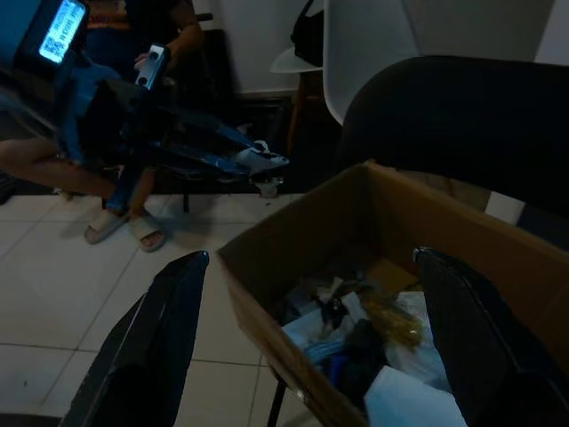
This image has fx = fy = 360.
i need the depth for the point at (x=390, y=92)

0.523 m

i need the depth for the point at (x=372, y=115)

0.538 m

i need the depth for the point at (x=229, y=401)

0.803 m

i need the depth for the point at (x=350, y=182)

0.534 m

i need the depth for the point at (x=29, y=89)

0.175 m

